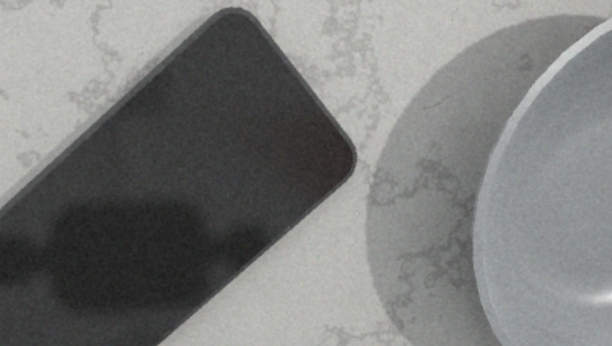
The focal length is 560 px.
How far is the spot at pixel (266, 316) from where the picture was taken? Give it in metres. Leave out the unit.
0.199
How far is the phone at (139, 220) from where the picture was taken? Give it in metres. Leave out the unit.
0.171
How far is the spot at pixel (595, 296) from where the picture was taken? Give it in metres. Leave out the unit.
0.235
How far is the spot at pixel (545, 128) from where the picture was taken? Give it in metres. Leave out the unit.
0.216
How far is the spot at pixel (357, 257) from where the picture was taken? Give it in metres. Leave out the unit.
0.207
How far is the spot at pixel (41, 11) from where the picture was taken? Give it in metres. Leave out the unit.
0.161
